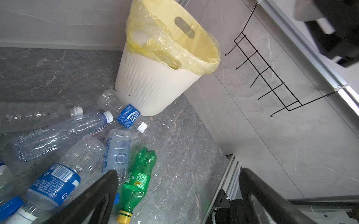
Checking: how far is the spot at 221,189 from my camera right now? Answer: 52.6 centimetres
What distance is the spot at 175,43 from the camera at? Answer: 25.0 centimetres
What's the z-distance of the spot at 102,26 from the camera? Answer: 48.0 centimetres
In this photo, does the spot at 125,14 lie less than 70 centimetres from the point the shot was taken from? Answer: Yes
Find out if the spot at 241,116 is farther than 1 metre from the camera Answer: No
